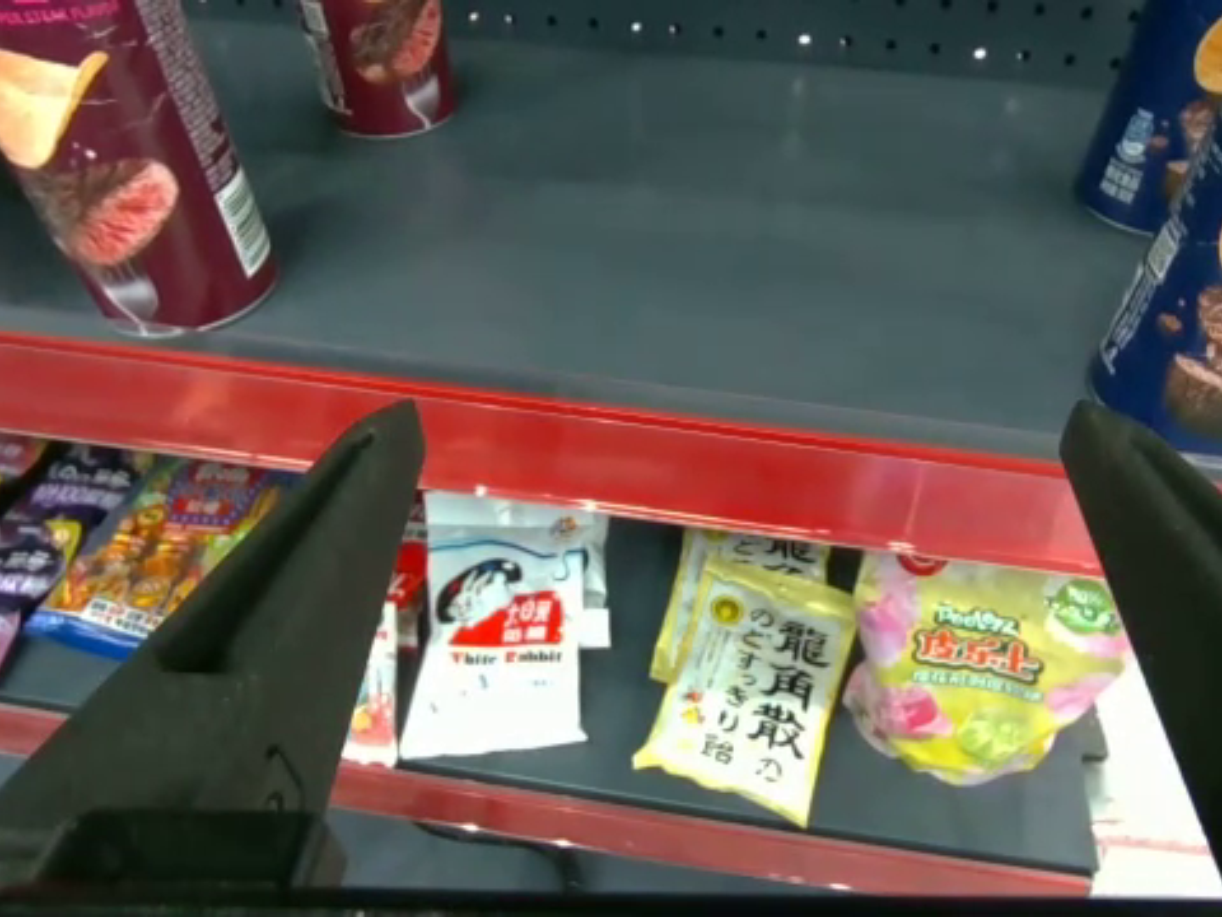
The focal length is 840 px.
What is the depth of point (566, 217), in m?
0.372
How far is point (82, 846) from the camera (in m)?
0.062
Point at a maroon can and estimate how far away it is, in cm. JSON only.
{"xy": [75, 72], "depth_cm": 24.1}
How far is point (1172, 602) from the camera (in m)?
0.101
